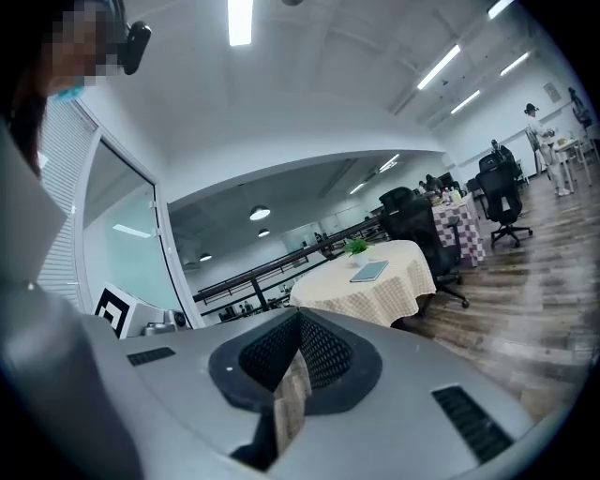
Query: Give me the range from the camera to the surface at <232, 178>. Spell it out.
Result: One hundred fifty-one centimetres
Query: From where this photo was taken, how far away is the surface at <385, 308>? Spell it out.
Result: Fifty-five centimetres
Query: Say whether the surface at <321, 135> sits closer to the lens than the surface at <238, 133> does.
Result: No
